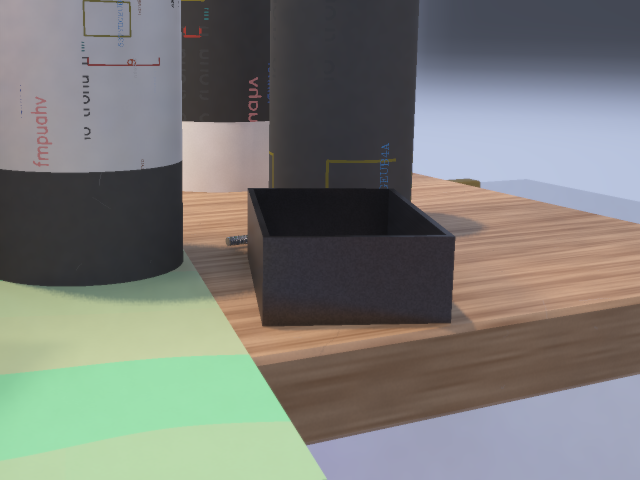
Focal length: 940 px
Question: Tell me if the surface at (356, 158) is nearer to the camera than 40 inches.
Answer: Yes.

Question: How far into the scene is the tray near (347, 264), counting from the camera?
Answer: Looks like 11.2 inches.

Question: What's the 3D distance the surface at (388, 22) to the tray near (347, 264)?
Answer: Straight line: 6.1 inches.

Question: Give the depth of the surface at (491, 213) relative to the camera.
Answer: Approximately 19.2 inches.

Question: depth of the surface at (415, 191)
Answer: 21.8 inches.

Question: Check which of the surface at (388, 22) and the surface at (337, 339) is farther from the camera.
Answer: I think the surface at (388, 22).

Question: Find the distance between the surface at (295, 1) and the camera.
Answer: I'd say 15.8 inches.

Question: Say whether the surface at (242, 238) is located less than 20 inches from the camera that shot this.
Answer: Yes.

